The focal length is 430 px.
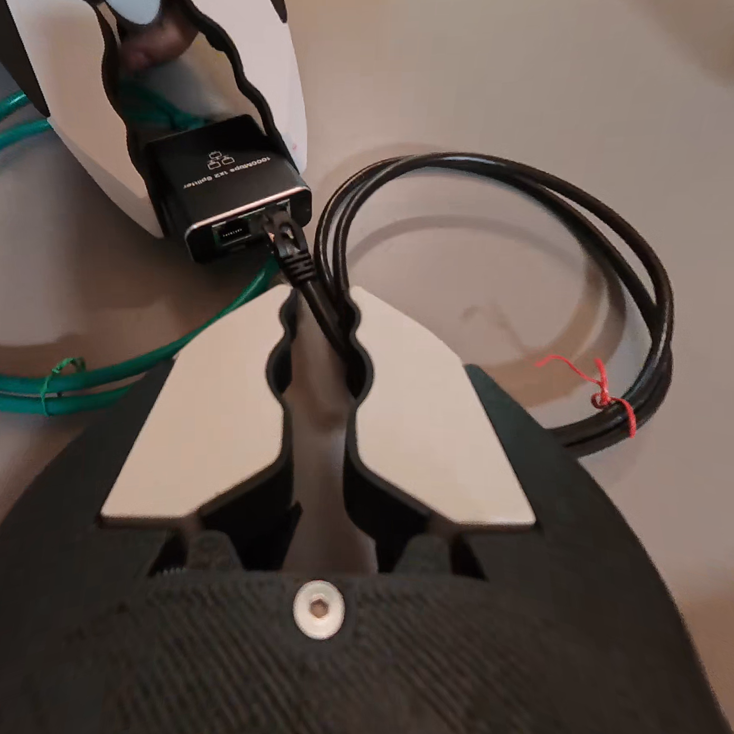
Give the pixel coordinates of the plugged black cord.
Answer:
(322, 310)

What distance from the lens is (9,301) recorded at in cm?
16.4

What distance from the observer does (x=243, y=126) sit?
17.0cm

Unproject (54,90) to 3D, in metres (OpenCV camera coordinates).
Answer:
(-0.110, -0.097, 0.127)

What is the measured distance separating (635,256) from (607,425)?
10.0 cm

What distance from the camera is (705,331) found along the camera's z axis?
20.5cm

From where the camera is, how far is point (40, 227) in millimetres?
176

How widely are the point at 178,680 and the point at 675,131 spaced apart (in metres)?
0.321

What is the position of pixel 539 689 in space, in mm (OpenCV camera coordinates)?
(17, 33, 52)

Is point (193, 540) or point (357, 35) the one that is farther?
point (357, 35)

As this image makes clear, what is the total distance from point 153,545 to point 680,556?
18.3cm

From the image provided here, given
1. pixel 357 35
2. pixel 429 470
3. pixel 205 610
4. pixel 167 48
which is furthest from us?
pixel 357 35

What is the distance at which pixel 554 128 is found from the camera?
0.235m

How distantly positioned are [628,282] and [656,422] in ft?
0.198

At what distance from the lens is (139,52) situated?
0.557 feet

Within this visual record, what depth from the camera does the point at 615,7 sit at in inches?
10.90

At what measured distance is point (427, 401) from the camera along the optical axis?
90 millimetres

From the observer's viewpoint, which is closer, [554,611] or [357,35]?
[554,611]
